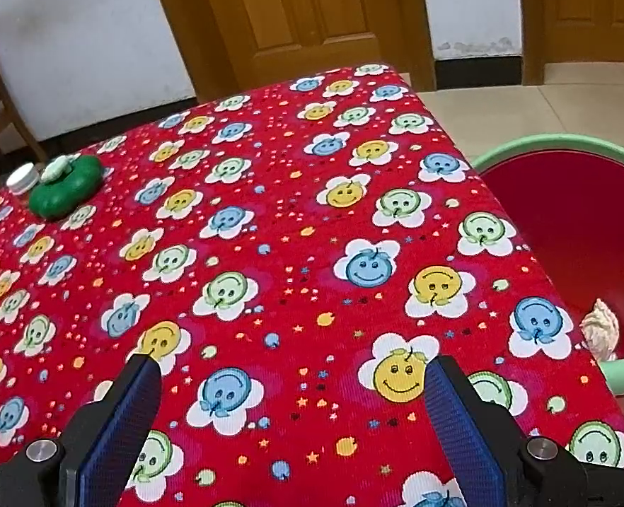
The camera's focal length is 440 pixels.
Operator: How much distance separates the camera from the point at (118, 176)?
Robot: 16.5 inches
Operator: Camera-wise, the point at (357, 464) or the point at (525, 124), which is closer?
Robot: the point at (357, 464)
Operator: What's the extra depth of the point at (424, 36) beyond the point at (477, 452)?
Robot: 52.8 inches
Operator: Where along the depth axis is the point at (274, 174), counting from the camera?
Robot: 13.6 inches
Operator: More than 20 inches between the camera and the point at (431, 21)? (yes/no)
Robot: yes
